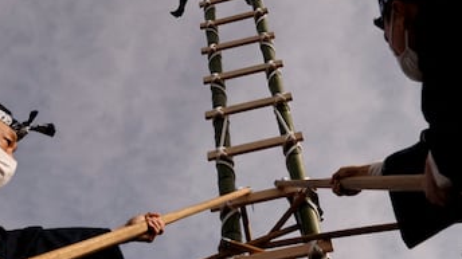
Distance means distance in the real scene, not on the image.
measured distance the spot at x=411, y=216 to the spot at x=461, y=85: 2ft
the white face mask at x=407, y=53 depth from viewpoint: 5ft
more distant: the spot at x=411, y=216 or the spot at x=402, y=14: the spot at x=411, y=216
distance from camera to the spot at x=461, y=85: 4ft
